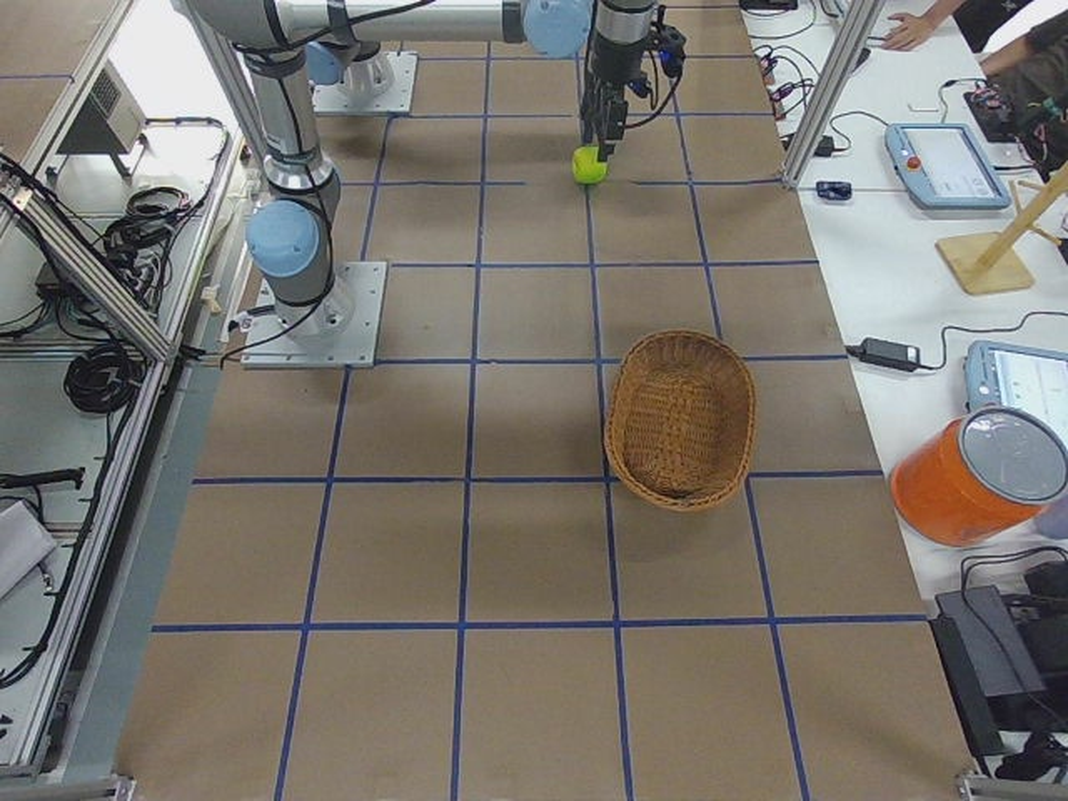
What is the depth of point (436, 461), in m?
1.081
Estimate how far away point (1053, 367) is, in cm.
121.9
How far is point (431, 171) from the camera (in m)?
1.441
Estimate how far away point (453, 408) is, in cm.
113.2
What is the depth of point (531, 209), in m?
1.383
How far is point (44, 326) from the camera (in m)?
2.020
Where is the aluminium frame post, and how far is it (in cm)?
(856, 34), 109.9 cm
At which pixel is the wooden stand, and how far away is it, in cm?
(980, 264), 137.3 cm
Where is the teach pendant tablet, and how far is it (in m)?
(938, 166), 1.513 m
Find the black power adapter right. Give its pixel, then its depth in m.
(875, 351), 1.253 m
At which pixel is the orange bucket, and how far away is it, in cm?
(980, 474), 91.9 cm
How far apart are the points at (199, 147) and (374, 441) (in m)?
2.010
